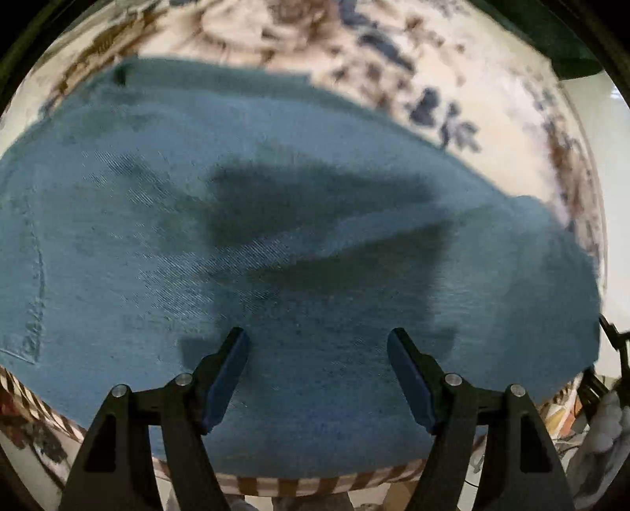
the pants at (276, 236) depth (from camera)	12 centimeters
measured depth of pixel (126, 257)	10 centimeters
estimated depth of pixel (326, 162)	13 centimeters
viewer distance to pixel (299, 238)	12 centimeters
